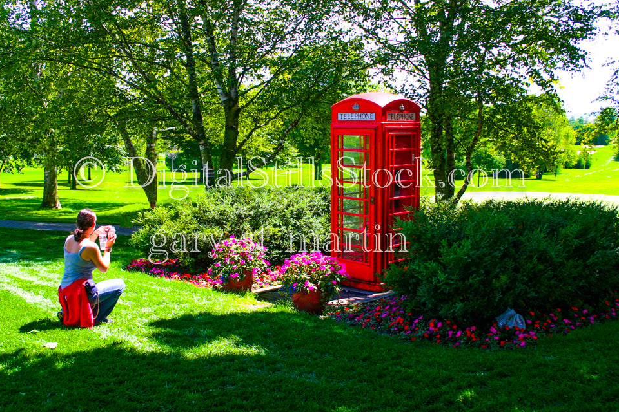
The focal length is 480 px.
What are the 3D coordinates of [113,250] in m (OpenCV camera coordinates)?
(-5.15, 1.18, 12.56)

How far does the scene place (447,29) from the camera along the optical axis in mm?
12148

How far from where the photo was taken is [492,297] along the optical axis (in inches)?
241

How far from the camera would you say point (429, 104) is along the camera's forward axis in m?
12.8

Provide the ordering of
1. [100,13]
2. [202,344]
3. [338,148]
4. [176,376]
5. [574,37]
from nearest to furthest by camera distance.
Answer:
[176,376] < [202,344] < [338,148] < [574,37] < [100,13]

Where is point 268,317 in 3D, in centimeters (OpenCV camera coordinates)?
(-60, 163, 696)

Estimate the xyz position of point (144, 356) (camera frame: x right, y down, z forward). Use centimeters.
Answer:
(-184, 168, 530)

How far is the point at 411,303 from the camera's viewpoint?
6.58 metres

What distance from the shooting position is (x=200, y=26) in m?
15.2

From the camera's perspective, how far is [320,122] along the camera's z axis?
52.2 feet

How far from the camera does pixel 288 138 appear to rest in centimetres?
1766

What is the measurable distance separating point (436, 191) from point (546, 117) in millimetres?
3877

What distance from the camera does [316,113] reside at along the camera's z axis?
50.6 ft

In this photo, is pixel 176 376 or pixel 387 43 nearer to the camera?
pixel 176 376

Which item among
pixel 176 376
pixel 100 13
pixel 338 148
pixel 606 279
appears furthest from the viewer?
pixel 100 13

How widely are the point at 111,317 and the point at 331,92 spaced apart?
973 centimetres

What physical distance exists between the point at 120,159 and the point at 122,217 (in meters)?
5.08

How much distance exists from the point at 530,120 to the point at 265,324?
9557 mm

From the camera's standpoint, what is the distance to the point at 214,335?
6083mm

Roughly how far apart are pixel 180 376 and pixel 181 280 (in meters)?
4.72

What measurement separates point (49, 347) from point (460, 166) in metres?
20.5

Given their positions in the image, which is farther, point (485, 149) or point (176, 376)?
point (485, 149)

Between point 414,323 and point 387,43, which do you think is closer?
point 414,323
